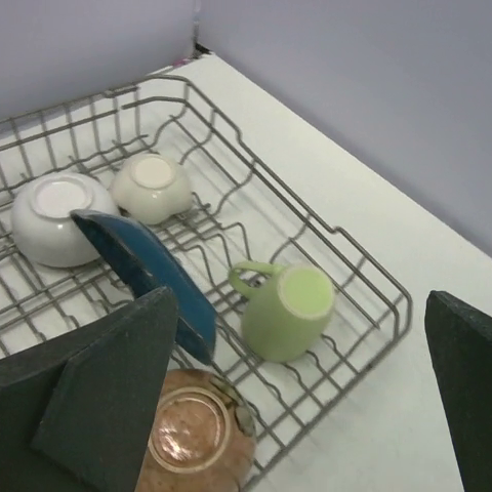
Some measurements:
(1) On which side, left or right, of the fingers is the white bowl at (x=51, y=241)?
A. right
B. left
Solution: B
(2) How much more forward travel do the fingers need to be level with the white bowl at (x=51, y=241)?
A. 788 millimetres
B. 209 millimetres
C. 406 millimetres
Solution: B
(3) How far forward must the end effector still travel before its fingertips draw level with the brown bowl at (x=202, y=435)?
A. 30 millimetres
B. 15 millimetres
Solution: A
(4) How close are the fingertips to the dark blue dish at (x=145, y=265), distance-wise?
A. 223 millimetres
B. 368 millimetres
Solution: A
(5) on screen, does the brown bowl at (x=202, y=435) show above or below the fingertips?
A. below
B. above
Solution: A
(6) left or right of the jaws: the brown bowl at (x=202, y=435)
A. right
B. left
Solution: B
